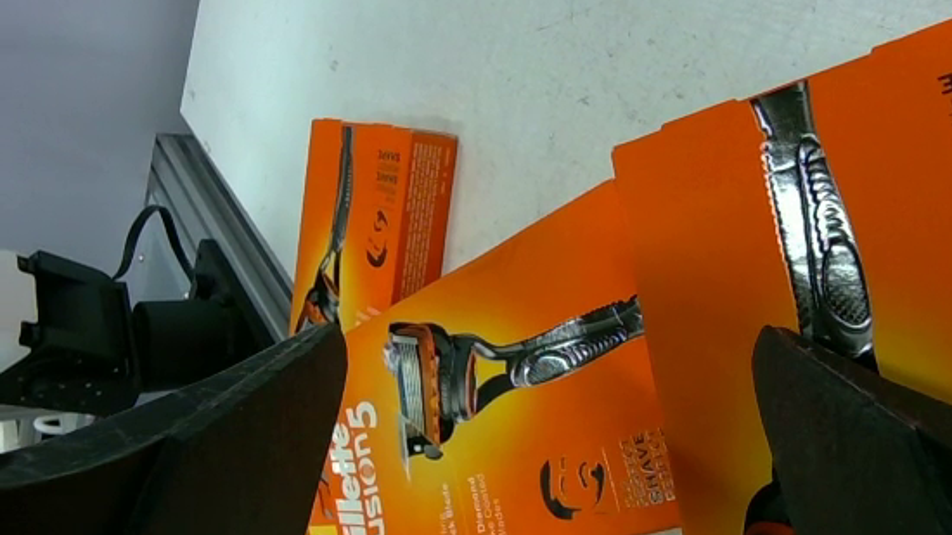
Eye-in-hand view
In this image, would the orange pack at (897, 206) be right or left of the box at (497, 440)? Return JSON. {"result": "right"}
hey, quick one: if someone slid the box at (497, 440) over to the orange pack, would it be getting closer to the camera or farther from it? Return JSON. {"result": "closer"}
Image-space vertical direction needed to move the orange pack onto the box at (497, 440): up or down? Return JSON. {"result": "down"}
